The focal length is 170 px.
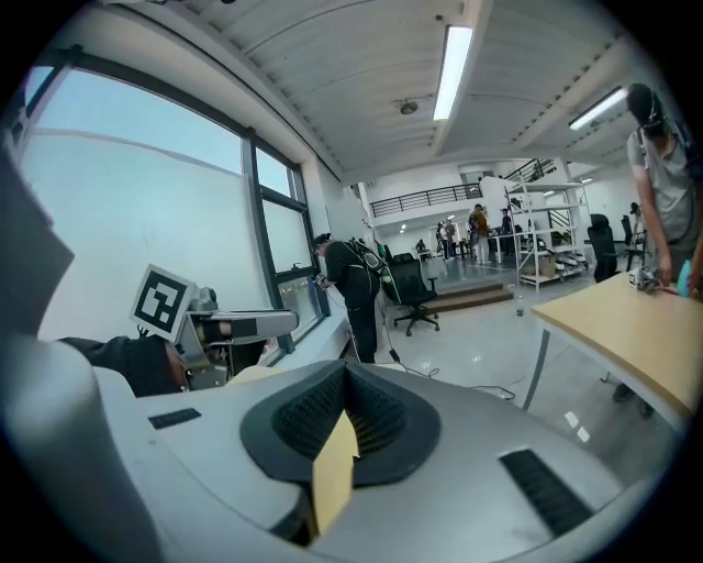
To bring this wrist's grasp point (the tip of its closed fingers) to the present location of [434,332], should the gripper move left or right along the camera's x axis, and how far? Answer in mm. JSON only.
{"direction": "right", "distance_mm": 1067}

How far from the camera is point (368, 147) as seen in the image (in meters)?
2.313

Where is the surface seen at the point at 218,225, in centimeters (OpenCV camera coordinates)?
(-91.7, -39.6, 97.1)

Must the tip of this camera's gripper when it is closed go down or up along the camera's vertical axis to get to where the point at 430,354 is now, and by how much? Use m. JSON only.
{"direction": "down", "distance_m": 0.673}

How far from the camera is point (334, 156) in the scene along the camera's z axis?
2.418m

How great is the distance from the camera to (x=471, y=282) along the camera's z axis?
259.6cm

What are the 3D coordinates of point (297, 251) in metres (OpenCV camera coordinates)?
(-0.584, -0.354, 1.861)

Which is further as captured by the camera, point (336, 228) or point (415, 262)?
point (415, 262)

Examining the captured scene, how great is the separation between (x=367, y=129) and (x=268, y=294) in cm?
250.0

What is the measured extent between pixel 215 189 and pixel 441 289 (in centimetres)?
322.0

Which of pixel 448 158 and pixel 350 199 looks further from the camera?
pixel 448 158

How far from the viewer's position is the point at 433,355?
1456mm

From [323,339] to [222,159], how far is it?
1.838 m

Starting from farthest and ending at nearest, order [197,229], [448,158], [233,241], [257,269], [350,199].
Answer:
[448,158], [350,199], [257,269], [233,241], [197,229]

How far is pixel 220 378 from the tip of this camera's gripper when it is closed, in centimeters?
15.6

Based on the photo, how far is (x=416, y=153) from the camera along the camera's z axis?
2.485m

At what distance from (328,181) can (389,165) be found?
50.41 inches

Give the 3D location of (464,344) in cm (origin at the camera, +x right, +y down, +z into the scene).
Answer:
(120.1, 64.9, 145.2)

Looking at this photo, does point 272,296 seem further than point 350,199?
No

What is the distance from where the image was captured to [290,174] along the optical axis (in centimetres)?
200.7

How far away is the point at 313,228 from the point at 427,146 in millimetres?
2608

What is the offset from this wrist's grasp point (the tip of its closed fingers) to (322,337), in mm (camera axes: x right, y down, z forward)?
(-243, 495, 1487)

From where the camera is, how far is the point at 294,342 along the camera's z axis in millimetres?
1473

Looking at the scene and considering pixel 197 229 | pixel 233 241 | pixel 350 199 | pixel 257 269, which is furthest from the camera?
pixel 350 199

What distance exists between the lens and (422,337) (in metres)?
1.828

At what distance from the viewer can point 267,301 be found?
132.7cm

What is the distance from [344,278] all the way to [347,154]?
2.358 m
